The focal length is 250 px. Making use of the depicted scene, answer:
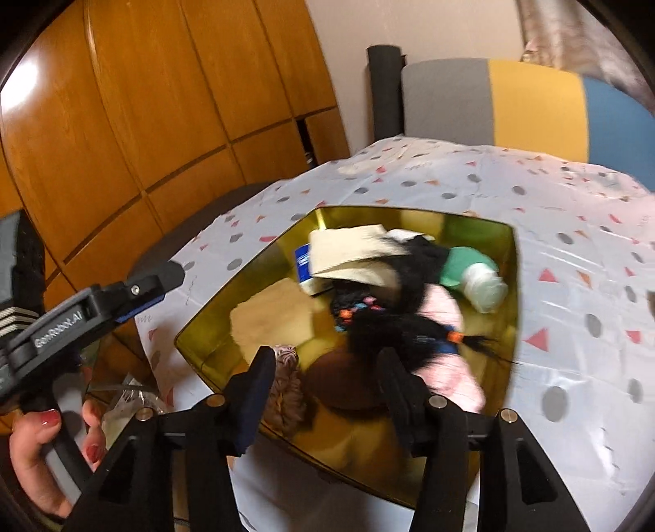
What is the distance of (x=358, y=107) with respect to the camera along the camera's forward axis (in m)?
1.16

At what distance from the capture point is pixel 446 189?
416mm

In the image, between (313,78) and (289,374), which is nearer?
(289,374)

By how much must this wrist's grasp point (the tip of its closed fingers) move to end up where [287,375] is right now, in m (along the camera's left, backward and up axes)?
(0.030, -0.055, -0.033)

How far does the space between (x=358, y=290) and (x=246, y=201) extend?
0.56m

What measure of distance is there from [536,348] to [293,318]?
22.3 centimetres

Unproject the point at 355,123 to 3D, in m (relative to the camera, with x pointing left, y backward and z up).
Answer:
(-0.180, -1.254, 0.951)

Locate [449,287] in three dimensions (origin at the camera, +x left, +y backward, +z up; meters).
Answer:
(-0.121, -0.224, -0.002)

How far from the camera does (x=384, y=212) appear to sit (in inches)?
12.34

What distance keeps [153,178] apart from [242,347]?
792mm

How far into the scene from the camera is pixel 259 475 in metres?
0.15

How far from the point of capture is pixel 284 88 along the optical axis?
0.91 m

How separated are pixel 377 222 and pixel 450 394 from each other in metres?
0.25

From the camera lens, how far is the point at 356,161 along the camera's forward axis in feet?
2.32

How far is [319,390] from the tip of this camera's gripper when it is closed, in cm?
5.4

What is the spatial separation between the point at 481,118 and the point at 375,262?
896 mm

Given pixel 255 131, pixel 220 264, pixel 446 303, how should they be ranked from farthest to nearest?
pixel 255 131 → pixel 220 264 → pixel 446 303

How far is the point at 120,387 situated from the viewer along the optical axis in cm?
48.2

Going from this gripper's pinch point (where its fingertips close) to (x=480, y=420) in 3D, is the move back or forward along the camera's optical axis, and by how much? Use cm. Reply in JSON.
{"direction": "back", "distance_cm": 6.3}

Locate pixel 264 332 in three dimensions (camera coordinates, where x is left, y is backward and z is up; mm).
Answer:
(52, -208, -40)

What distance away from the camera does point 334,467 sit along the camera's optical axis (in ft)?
0.48

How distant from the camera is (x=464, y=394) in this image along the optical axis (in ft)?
0.42

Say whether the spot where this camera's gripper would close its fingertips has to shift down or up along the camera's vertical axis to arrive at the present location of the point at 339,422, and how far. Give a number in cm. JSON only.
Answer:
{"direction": "down", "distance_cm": 6.9}

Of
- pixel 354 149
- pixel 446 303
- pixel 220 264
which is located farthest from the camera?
pixel 354 149

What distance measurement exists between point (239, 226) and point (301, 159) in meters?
0.80

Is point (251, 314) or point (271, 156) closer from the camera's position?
point (251, 314)

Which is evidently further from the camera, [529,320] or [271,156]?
[271,156]
